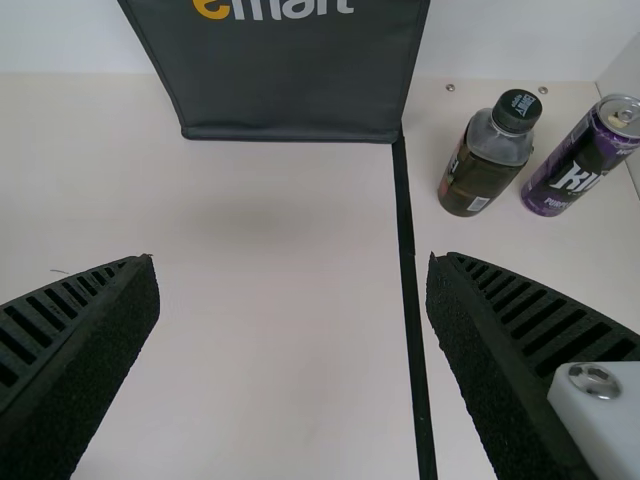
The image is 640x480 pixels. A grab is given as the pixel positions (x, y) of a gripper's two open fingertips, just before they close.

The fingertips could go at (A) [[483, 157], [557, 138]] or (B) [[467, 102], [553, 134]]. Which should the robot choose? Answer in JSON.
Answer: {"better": "B", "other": "slips"}

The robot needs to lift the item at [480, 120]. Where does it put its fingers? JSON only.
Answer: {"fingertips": [[467, 110], [536, 152]]}

